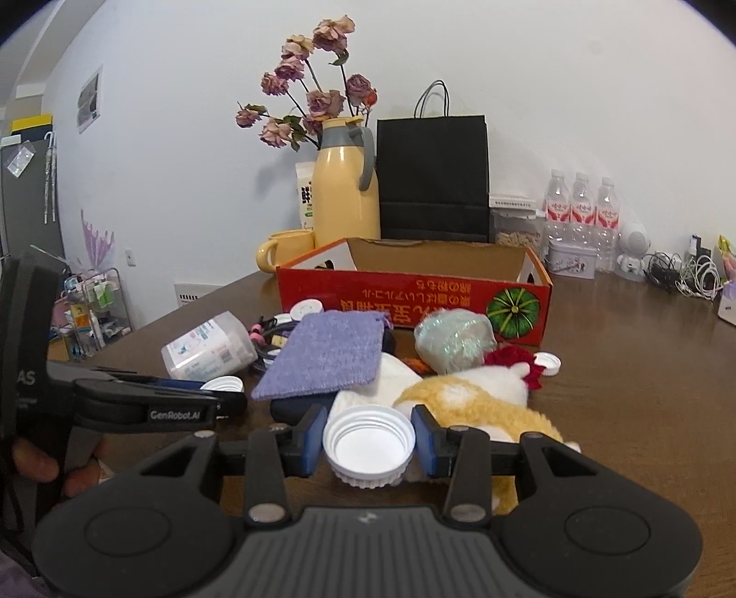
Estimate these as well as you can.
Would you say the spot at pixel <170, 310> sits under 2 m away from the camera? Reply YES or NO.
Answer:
YES.
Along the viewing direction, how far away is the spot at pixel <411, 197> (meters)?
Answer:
0.722 m.
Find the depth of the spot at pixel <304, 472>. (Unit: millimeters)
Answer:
95 mm.
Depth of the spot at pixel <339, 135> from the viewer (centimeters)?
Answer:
59.8 cm.
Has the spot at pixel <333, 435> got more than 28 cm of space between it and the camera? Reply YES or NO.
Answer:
NO.
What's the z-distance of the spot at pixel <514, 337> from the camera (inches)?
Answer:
14.2 in.
